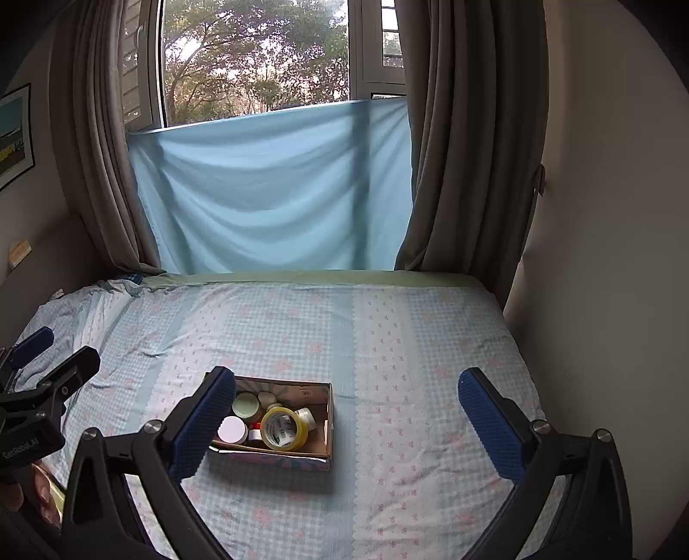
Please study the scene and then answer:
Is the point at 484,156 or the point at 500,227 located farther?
the point at 500,227

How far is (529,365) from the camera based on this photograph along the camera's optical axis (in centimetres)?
80.2

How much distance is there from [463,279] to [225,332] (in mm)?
875

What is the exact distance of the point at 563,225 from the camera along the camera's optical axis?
0.610 metres

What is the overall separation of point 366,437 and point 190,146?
4.117ft

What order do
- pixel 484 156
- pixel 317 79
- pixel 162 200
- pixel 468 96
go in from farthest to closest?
pixel 162 200 > pixel 317 79 > pixel 484 156 > pixel 468 96

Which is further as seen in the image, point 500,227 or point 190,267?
point 190,267

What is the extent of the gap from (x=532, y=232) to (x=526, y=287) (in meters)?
0.214

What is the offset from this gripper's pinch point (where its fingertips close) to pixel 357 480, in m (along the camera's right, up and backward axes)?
(0.028, -0.365, -0.336)

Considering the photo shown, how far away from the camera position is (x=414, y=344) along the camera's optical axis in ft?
2.415

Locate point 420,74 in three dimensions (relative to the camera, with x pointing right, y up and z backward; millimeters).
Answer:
(234, 678, -578)

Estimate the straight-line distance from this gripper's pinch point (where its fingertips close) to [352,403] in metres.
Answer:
0.540

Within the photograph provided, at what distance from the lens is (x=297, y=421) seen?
0.488m

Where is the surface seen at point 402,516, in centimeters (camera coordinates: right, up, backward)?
(12.1, -45.8, -39.0)

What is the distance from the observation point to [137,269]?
100.7 centimetres

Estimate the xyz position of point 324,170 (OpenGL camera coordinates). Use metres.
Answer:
(-0.080, 0.492, -0.973)

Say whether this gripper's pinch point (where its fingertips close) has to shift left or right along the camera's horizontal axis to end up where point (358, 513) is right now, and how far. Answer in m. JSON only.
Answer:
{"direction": "right", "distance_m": 0.029}

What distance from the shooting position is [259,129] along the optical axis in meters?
0.862

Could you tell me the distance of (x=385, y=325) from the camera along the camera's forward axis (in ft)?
2.616

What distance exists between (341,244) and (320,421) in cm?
80.4

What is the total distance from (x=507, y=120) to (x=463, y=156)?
0.228 m

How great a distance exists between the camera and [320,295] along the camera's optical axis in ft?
2.956

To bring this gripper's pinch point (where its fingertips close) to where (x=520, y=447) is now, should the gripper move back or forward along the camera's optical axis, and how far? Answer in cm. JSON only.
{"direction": "back", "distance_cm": 6.9}

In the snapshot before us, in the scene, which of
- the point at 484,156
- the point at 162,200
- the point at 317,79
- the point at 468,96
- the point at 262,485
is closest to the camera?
the point at 262,485

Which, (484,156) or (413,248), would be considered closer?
(484,156)

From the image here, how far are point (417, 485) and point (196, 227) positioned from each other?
4.405 ft

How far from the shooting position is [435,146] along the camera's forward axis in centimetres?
67.9
